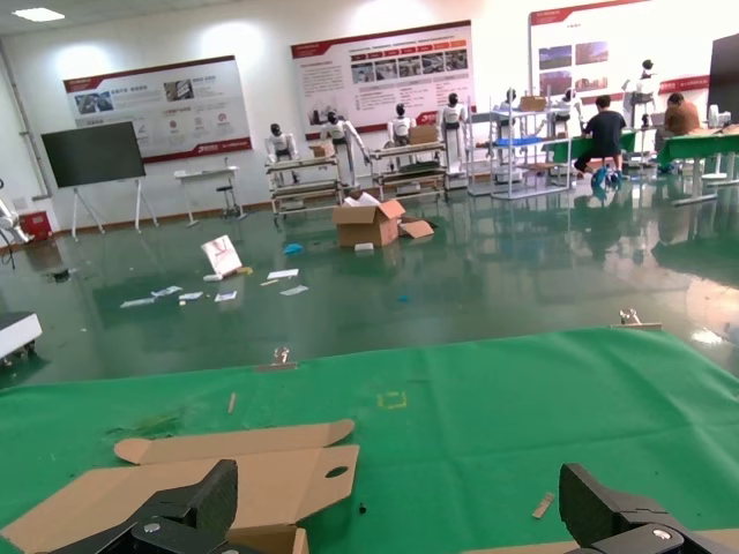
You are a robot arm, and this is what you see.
Input: I need the actual distance from the spot at pixel x=76, y=122 to the spot at pixel x=297, y=149, not the on-screen one. Answer in m. Roughly is fine.
Output: about 3.2 metres
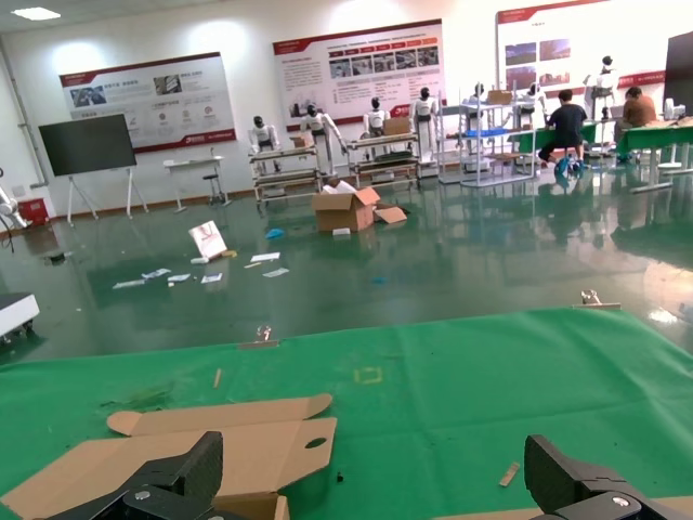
Input: I need the actual distance from the spot at pixel x=119, y=109 to the spot at pixel x=610, y=434, not the on-screen one. Answer in m. Roughly is fine.
Output: about 7.7 metres
